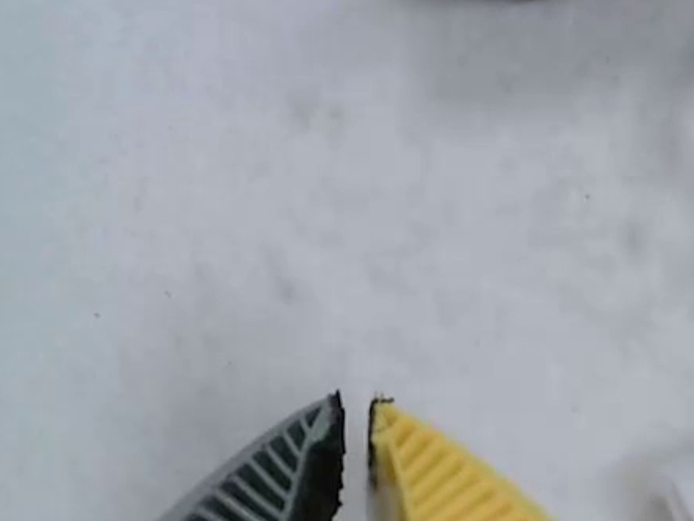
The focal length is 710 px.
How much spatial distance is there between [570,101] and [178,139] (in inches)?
5.11

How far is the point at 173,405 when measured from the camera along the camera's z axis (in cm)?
20.7

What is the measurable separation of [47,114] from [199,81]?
0.218 feet

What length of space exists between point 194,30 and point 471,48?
10.6 centimetres

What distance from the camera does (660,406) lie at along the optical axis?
0.15 metres

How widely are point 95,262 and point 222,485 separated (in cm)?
15.5

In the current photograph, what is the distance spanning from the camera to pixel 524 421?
164mm

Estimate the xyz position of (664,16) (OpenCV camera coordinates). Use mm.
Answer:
(86, -66, 190)

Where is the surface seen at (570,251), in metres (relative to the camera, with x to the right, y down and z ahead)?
(0.056, -0.002, 0.176)

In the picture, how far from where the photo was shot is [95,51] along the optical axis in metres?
0.28

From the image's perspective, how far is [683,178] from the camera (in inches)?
6.73

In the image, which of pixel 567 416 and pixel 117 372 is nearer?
pixel 567 416

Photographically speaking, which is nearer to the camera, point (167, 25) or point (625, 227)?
point (625, 227)

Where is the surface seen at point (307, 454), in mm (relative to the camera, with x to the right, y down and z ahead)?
(-6, 30, 110)

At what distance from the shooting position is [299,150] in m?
0.23

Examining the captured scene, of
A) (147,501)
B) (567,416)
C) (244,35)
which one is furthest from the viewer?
(244,35)

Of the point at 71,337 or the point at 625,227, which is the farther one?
the point at 71,337

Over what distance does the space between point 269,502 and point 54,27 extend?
25.5 cm

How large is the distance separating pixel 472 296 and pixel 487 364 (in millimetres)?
19

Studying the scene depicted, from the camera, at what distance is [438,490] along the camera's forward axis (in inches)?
4.16

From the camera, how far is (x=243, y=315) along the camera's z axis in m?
0.21

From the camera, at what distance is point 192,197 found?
0.772 feet

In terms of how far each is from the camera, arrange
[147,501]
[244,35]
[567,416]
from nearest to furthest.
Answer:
[567,416], [147,501], [244,35]
